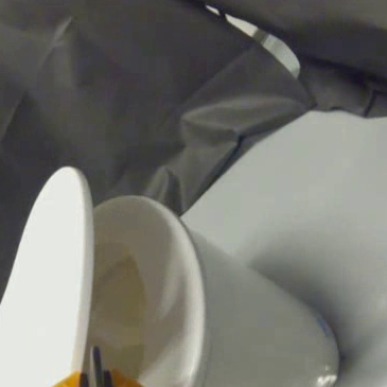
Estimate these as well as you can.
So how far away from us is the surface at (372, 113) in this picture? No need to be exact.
That's 66 cm.
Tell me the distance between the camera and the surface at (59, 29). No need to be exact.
Somewhere near 73 cm.
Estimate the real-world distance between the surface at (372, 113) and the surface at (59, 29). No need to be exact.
Looks like 77 cm.
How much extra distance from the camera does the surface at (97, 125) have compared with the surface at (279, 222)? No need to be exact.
Around 17 cm, I think.
